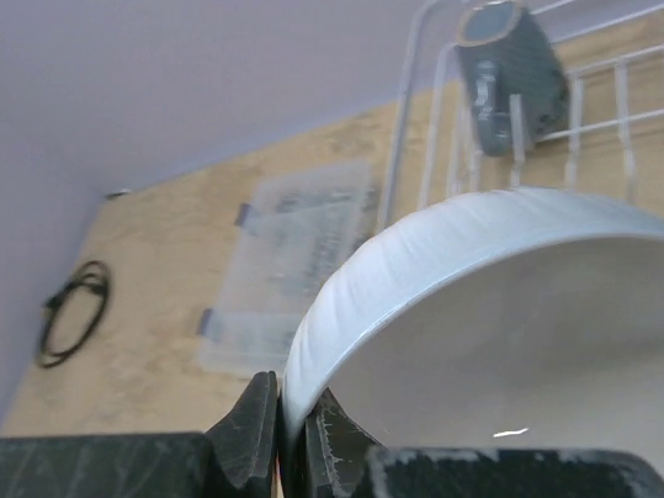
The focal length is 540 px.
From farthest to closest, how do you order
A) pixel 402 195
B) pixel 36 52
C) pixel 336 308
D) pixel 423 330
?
1. pixel 36 52
2. pixel 402 195
3. pixel 423 330
4. pixel 336 308

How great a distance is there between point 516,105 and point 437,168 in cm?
12.5

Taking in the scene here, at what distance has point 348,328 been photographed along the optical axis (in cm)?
10.6

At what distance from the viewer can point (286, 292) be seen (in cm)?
50.3

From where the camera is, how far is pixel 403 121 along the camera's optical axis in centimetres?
53.1

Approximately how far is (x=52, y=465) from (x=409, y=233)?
93 millimetres

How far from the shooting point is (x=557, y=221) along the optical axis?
10.5 centimetres

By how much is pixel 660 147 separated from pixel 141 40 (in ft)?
1.650

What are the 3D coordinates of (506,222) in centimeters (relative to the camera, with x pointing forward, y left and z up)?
(10.7, -3.4, 0.5)

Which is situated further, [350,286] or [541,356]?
[541,356]

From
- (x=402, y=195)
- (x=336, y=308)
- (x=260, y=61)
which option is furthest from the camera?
(x=260, y=61)

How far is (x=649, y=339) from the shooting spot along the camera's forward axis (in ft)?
0.478

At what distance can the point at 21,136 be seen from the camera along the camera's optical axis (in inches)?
30.92

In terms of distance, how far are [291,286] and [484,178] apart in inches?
7.73

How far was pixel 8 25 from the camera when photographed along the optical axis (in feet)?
1.932

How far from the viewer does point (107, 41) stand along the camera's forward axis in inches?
22.99

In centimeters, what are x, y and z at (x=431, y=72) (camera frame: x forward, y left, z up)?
(53.9, -9.9, 17.6)

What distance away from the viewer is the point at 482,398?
169 millimetres

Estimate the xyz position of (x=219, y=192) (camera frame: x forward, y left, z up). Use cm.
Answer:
(66.7, 14.2, 7.0)

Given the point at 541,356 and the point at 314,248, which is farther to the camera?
the point at 314,248

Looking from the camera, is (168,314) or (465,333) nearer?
(465,333)

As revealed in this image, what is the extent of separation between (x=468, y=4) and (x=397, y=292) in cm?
44.2

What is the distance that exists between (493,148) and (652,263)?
10.24 inches
